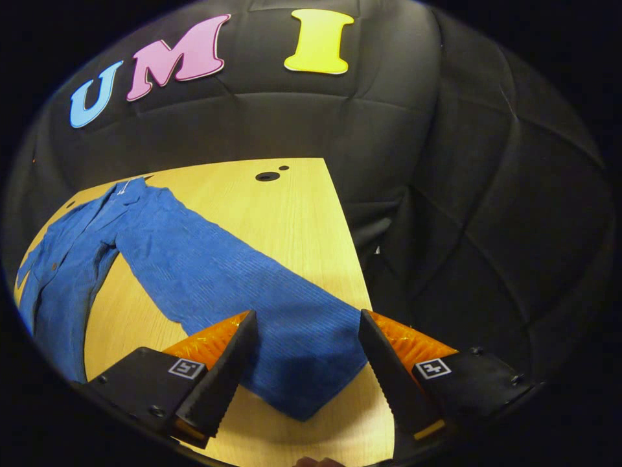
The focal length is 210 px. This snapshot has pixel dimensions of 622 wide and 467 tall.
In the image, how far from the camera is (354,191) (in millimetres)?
665

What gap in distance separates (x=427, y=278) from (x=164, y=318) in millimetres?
637

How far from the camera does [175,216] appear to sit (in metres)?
0.28

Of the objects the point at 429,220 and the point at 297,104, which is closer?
the point at 297,104

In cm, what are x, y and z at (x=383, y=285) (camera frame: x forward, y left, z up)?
(78.4, -29.7, -23.5)

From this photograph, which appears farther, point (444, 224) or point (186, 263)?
point (444, 224)

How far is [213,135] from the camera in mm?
489

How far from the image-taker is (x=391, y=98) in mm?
430

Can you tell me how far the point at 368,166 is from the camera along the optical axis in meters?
0.60

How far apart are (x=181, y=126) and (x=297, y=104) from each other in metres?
0.34

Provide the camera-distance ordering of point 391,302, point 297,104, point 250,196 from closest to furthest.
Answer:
point 250,196 → point 297,104 → point 391,302

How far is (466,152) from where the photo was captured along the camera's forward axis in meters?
0.36

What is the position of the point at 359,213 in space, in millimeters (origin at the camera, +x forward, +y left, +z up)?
(736, -175, 84)

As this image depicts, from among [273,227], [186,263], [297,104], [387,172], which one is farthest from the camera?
[387,172]

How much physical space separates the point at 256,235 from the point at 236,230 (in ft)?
0.11

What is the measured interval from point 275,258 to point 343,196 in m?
0.49

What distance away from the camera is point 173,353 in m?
0.07

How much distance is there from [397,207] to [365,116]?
0.39 metres

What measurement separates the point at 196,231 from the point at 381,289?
2.422ft

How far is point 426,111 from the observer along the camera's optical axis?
447mm

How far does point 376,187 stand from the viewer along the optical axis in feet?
2.16

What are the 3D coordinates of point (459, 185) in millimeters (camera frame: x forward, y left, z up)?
(415, -374, 139)

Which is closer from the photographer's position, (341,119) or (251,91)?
(251,91)
